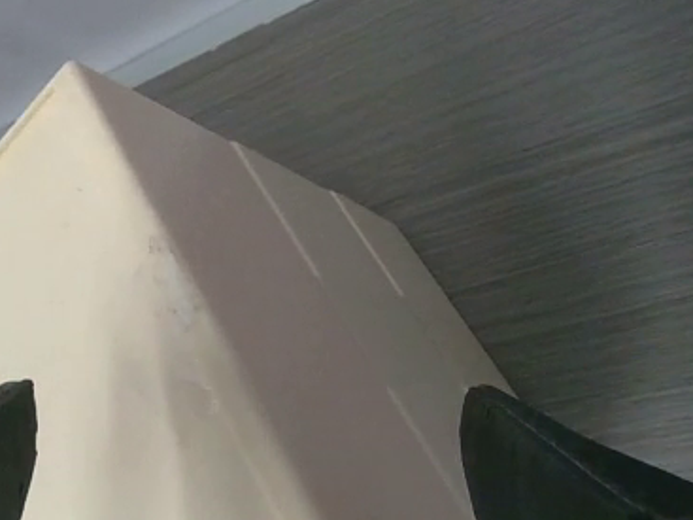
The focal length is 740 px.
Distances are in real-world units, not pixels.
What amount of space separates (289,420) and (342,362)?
50 mm

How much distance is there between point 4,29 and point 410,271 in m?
0.326

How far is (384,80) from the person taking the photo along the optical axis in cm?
43.7

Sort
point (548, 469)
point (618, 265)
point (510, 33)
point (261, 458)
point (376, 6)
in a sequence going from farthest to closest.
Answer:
point (376, 6) → point (510, 33) → point (618, 265) → point (261, 458) → point (548, 469)

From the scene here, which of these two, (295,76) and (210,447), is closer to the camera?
(210,447)

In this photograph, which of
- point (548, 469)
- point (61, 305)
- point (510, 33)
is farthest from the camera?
point (510, 33)

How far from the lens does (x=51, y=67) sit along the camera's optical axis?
53.6cm

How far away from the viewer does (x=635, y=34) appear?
38.1 centimetres

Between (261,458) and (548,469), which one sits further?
(261,458)

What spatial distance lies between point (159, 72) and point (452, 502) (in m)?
0.401

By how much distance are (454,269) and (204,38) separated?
24.2cm

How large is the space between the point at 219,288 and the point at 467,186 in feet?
0.803

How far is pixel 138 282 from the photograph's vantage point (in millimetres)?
179

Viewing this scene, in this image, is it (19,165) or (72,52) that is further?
(72,52)

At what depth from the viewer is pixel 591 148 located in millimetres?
381

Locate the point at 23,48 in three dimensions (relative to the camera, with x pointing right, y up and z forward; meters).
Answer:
(-0.227, 0.149, 0.507)

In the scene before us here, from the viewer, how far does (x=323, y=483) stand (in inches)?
6.33

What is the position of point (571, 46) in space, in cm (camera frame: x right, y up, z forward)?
(11.1, 10.6, 39.3)

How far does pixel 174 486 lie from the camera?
0.543 feet

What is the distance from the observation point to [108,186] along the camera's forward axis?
0.188 meters

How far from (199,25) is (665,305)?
342 millimetres

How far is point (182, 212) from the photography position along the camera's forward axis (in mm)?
196

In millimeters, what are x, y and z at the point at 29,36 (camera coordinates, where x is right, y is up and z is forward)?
(-218, 154, 497)
